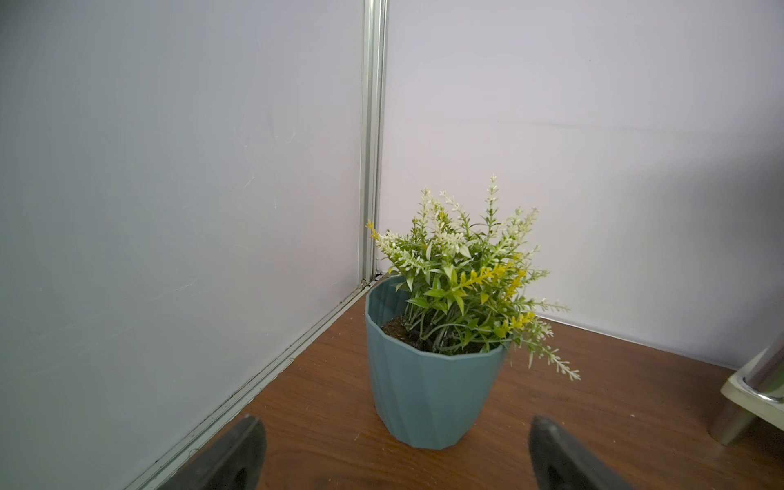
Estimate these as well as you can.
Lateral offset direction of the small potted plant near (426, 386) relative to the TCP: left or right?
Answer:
Right.
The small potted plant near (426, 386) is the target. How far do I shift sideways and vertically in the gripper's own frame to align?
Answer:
Right by 0.026 m, then down by 0.087 m.
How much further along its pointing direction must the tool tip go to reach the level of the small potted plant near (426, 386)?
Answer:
0.088 m.
